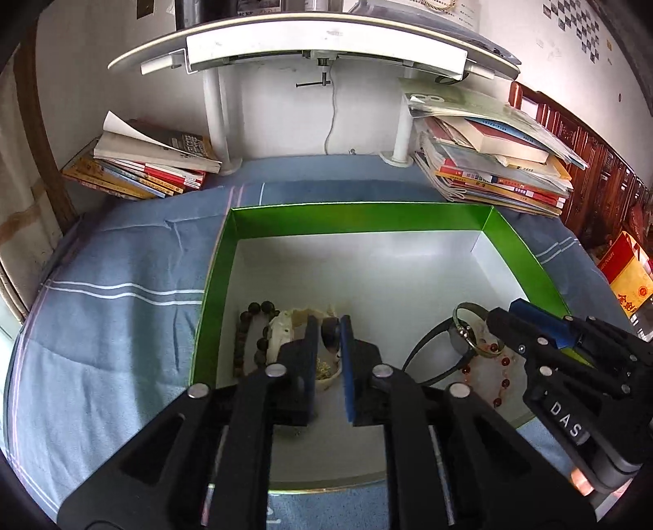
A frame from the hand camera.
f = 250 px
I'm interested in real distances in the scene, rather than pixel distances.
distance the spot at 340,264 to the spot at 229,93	39.9 cm
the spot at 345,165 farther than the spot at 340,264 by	19.0 cm
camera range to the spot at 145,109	34.4 cm
